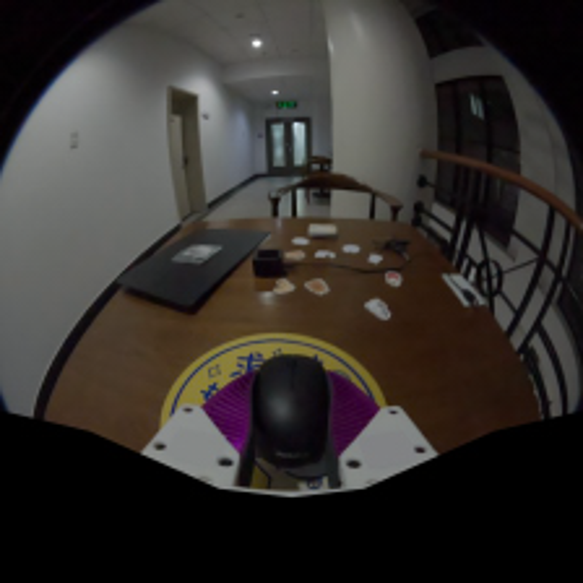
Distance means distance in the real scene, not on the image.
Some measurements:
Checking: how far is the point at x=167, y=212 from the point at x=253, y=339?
8.5 feet
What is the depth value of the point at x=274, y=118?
16.3 feet
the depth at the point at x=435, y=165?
4.0 feet
